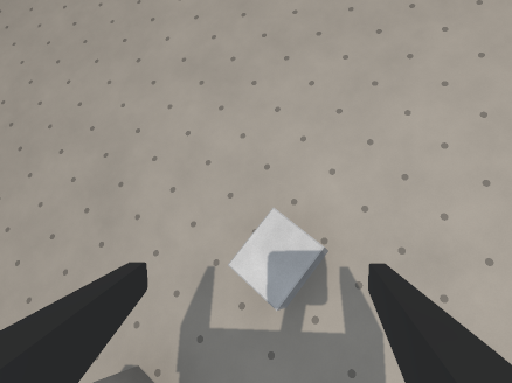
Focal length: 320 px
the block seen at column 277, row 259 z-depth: 23.1 cm
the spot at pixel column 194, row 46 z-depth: 36.3 cm
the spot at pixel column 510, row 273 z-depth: 22.6 cm
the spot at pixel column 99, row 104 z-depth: 36.5 cm
